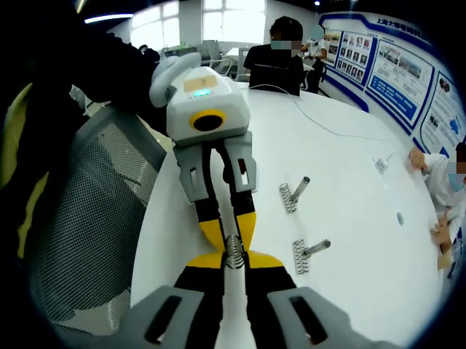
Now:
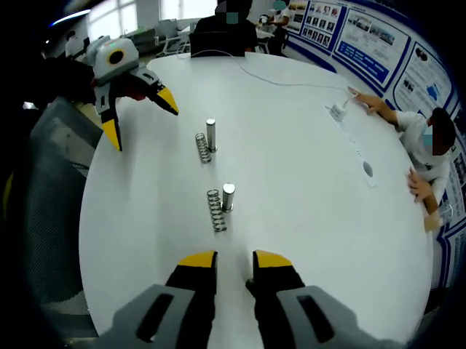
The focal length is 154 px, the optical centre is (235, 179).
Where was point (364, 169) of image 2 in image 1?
[397, 219]
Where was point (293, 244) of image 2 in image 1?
[348, 283]
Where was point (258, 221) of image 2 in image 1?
[328, 265]
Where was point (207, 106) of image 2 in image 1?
[282, 152]
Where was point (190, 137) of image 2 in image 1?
[273, 184]
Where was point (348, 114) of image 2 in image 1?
[389, 167]
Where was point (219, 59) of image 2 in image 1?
[278, 97]
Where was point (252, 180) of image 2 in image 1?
[325, 231]
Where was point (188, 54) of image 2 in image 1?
[246, 84]
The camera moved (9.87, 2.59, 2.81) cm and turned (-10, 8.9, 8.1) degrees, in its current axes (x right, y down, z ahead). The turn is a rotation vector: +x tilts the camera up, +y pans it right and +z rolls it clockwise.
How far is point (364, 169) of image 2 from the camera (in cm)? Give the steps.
In image 1: (397, 219)
Lens distortion: too large to triangulate
Estimated depth: about 26.1 cm
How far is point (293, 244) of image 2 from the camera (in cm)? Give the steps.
In image 1: (348, 283)
Lens distortion: too large to triangulate
Estimated depth: about 17.8 cm
